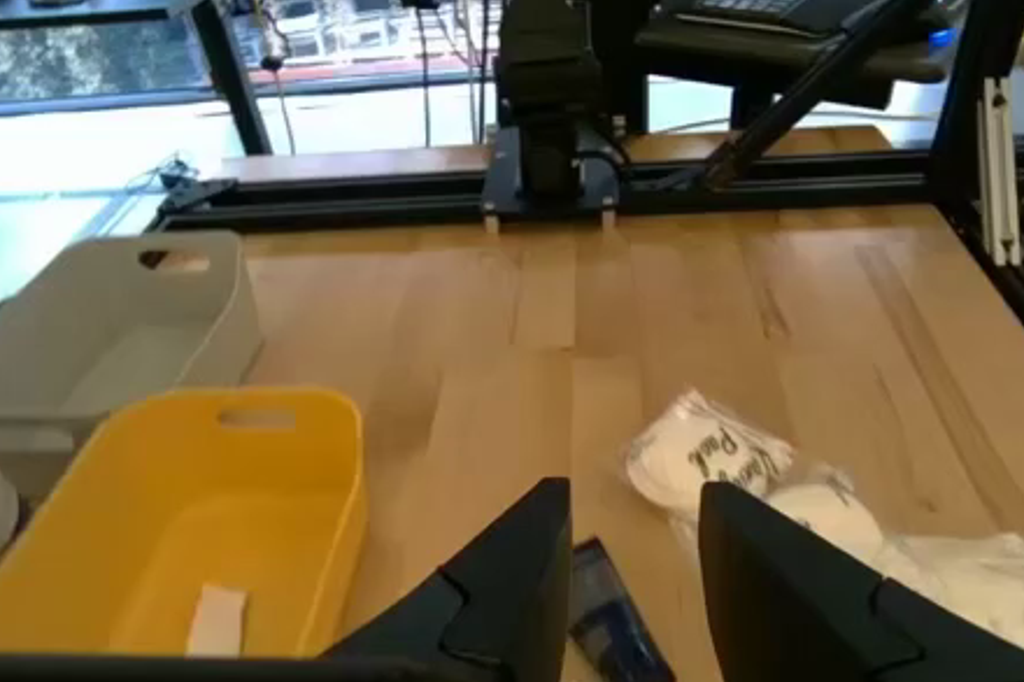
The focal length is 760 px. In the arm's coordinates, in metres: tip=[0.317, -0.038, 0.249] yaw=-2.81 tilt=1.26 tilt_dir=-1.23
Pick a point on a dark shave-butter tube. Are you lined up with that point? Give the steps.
Dark shave-butter tube: pixel (610, 631)
Going straight down, the gripper lands: below the image
Offset right in the image ≈ 0.003 m
Offset up in the image ≈ 0.132 m
Image right, in the arm's axes = (cos(yaw), sin(yaw)) = (cos(-2.81), sin(-2.81)) = (-0.946, -0.326)
Image up, in the arm's axes = (-sin(yaw), cos(yaw)) = (0.326, -0.946)
Move = offset right × image right + offset up × image up = 0.003 × (-0.946, -0.326) + 0.132 × (0.326, -0.946) = (0.040, -0.126) m
New position = tip + move = (0.317, -0.038) + (0.040, -0.126) = (0.357, -0.164) m
Length of the move = √(0.040² + (-0.126)²) = 0.132 m
Lined up (within 0.02 m)? 0.132 ≥ 0.02, so no
